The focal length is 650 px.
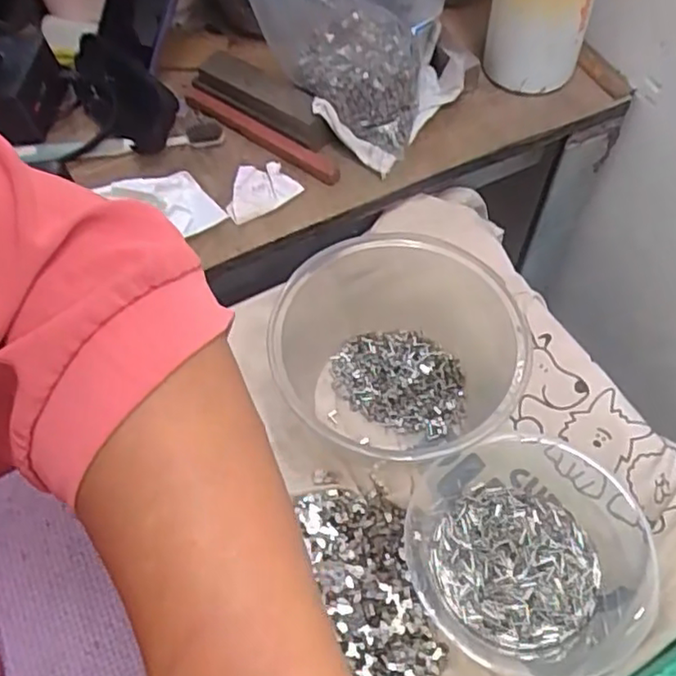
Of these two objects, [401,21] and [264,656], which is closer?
[264,656]

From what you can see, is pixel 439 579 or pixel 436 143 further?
pixel 436 143

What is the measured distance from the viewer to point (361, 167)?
0.475 m

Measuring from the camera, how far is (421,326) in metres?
0.448

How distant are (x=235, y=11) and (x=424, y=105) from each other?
170mm

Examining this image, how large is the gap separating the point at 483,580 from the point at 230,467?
219 millimetres

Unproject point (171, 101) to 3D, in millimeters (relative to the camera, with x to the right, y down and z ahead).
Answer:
(-118, -168, 464)

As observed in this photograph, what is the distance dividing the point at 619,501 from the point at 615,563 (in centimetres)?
3.5

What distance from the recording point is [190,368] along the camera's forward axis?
0.640ft

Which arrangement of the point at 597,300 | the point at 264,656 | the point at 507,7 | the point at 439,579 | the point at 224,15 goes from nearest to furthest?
the point at 264,656 → the point at 439,579 → the point at 507,7 → the point at 224,15 → the point at 597,300

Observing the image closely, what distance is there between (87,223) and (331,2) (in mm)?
279

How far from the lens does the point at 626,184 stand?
558 millimetres

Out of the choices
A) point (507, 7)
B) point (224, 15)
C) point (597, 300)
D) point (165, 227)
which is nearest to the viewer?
point (165, 227)

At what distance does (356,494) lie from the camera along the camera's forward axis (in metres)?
0.386

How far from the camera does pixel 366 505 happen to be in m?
0.383

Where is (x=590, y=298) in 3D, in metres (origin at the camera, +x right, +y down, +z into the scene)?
(0.250, -0.039, 0.646)

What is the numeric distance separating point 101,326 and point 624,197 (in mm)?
510

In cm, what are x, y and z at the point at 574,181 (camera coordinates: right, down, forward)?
(20.4, -13.6, 56.4)

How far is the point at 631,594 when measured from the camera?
1.151 ft

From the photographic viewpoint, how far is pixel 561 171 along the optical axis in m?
0.548

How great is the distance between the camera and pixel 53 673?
1.153 feet

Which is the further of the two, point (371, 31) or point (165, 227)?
point (371, 31)

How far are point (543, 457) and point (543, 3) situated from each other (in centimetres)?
31.2
